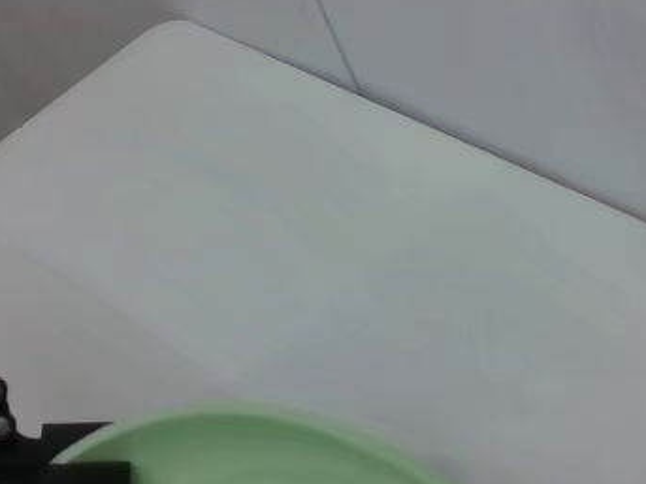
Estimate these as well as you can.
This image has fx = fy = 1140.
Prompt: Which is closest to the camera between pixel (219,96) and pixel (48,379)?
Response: pixel (48,379)

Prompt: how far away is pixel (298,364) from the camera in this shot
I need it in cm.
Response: 54

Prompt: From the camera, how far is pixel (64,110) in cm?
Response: 78

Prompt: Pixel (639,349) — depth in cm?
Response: 47

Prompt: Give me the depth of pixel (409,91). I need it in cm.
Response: 62

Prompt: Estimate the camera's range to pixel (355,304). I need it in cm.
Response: 55

